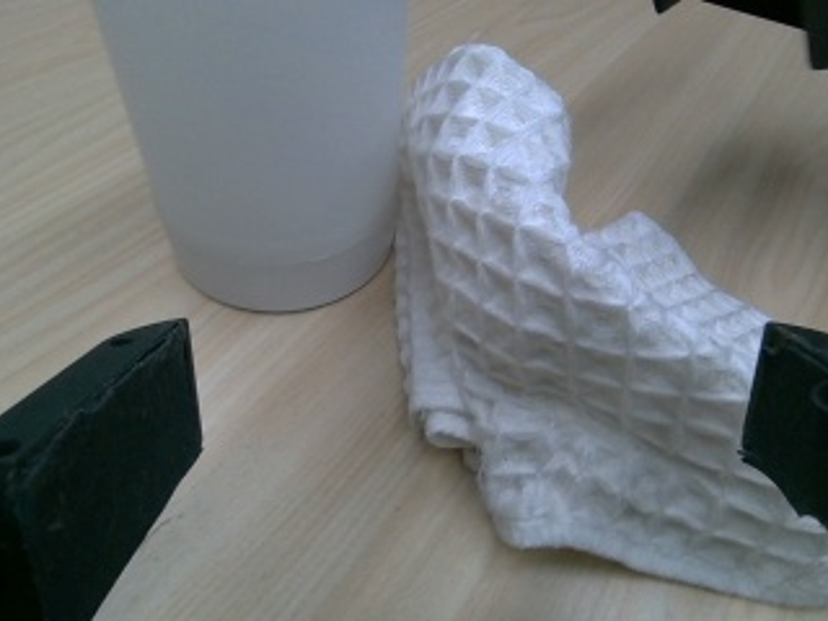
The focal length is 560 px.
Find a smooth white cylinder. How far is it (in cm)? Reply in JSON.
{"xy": [260, 81], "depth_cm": 13.4}
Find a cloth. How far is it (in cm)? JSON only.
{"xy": [580, 350], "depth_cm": 11.0}
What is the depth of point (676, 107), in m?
0.30
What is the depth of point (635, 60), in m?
0.34
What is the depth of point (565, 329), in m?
0.11
